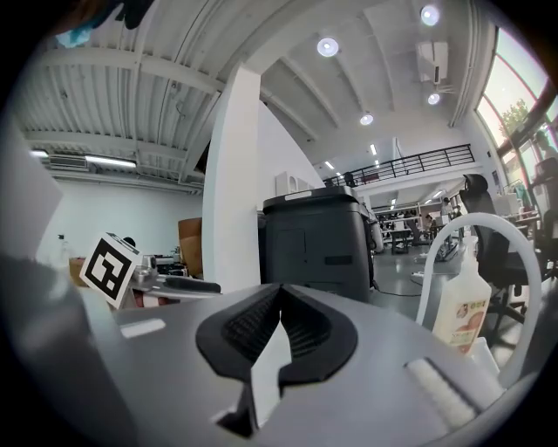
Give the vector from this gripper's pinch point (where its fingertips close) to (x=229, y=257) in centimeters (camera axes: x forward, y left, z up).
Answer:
(44.2, 22.5, -12.2)

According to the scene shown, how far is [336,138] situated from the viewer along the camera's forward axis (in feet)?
16.31

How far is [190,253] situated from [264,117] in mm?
2634

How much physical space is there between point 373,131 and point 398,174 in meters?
2.00

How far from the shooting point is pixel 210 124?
141.7 centimetres

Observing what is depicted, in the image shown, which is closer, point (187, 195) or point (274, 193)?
point (274, 193)

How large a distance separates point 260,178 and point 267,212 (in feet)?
4.18

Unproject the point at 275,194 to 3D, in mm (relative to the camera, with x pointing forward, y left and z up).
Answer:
(2118, 96, 399)

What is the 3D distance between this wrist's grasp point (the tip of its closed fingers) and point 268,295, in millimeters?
17

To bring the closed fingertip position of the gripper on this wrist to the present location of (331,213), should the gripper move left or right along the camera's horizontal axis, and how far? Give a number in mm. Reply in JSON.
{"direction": "right", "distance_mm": 232}

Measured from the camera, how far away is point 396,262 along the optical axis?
100.67 inches

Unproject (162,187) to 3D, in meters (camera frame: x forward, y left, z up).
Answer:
(2.679, 3.103, 0.816)

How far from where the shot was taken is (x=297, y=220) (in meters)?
0.63

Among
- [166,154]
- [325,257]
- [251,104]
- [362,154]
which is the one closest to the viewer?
[325,257]

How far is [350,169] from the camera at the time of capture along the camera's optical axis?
18.233ft

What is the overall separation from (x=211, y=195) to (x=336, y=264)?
0.64 m

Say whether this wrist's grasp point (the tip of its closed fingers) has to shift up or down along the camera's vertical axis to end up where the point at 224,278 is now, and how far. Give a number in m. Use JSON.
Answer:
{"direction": "down", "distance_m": 0.204}

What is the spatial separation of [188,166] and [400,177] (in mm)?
6717

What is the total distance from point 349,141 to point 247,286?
6.25m

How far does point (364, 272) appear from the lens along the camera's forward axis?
513mm

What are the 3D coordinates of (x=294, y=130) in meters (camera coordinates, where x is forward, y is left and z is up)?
(4.907, -0.521, 3.700)

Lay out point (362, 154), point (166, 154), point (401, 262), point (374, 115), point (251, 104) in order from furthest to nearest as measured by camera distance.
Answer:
point (362, 154) > point (374, 115) > point (401, 262) > point (166, 154) > point (251, 104)

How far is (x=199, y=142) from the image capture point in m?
1.72

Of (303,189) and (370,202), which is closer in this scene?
(303,189)

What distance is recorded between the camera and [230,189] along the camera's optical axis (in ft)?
1.95

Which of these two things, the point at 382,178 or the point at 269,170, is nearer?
the point at 269,170

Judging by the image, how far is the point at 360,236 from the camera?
541mm
